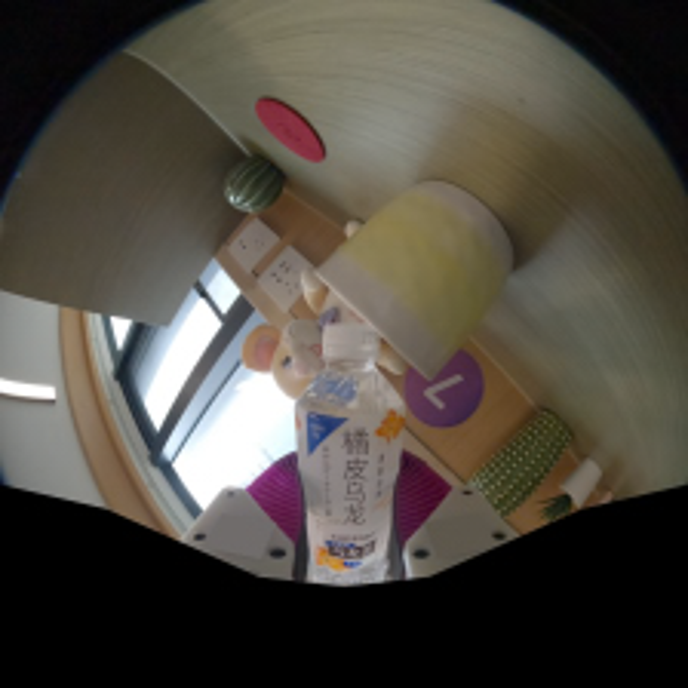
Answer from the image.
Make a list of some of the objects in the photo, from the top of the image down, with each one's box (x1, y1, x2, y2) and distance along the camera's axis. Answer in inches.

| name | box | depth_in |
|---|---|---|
| red round disc | [255, 98, 326, 163] | 6.7 |
| green striped ball | [224, 157, 286, 212] | 13.1 |
| yellow and white container | [316, 181, 513, 378] | 4.4 |
| white power outlet | [227, 218, 280, 273] | 18.3 |
| plush toy | [243, 221, 408, 399] | 12.3 |
| white power outlet | [258, 246, 313, 313] | 17.3 |
| purple round disc | [405, 350, 485, 427] | 14.2 |
| green cactus | [470, 408, 571, 516] | 9.8 |

